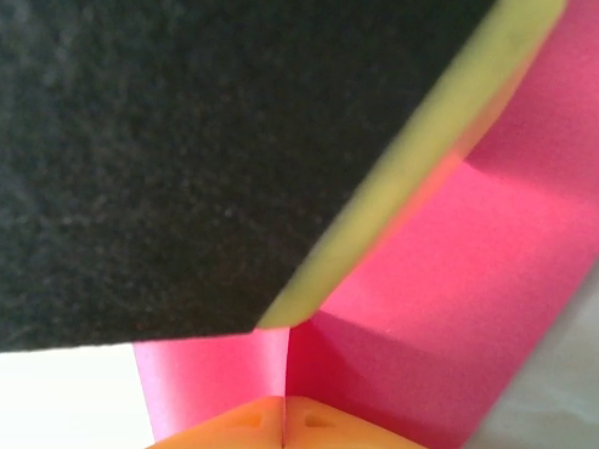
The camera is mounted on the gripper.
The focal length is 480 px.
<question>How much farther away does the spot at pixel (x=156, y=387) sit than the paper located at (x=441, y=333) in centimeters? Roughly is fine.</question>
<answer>It's 3 cm farther away.</answer>
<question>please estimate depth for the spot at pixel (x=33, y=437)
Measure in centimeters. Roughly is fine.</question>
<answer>14 cm from the camera.</answer>
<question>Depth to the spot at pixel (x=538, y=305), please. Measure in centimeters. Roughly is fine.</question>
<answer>7 cm, roughly.</answer>
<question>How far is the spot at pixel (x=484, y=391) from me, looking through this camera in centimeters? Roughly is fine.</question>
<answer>About 8 cm.</answer>
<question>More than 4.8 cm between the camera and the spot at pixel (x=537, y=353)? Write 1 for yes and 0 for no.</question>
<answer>1</answer>
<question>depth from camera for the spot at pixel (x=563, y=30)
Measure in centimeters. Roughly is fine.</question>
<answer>7 cm.</answer>
